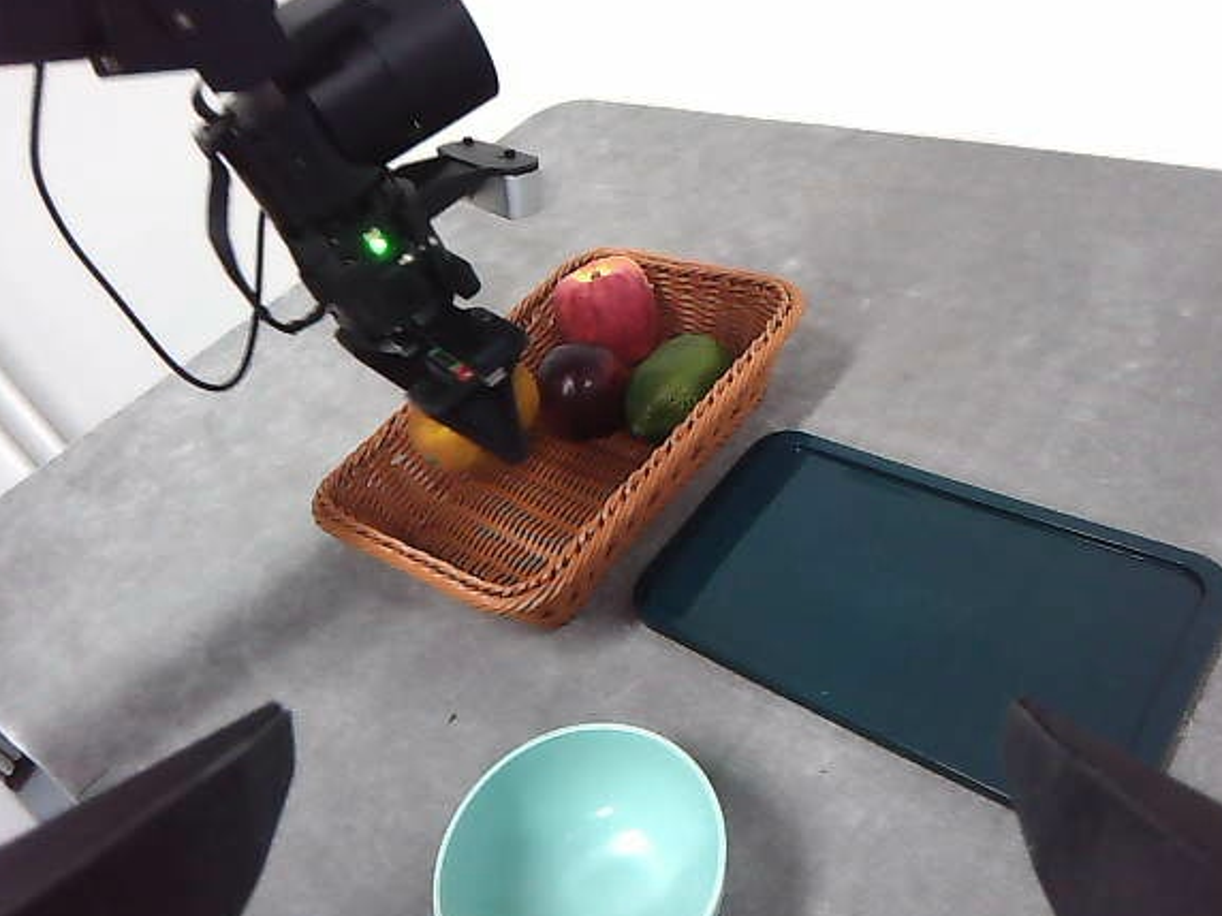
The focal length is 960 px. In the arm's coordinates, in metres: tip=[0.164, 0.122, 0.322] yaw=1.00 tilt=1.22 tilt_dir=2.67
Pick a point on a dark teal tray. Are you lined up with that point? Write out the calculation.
Dark teal tray: at (930, 601)
Going straight down, the gripper lands: below the picture
Gap right in the picture ≈ 0.070 m
Gap up in the picture ≈ 0.259 m
Picture right, in the arm's axes = (cos(yaw), sin(yaw)) = (cos(1.00), sin(1.00)) = (0.540, 0.841)
Picture up, in the arm's axes = (-sin(yaw), cos(yaw)) = (-0.841, 0.540)
Move = gap right × picture right + gap up × picture up = 0.070 × (0.540, 0.841) + 0.259 × (-0.841, 0.540) = (-0.180, 0.199) m
Target = tip + move = (0.164, 0.122) + (-0.180, 0.199) = (-0.016, 0.321) m
Length of the move = √((-0.180)² + 0.199²) = 0.268 m
Lined up (within 0.02 m)? 0.268 ≥ 0.02, so no
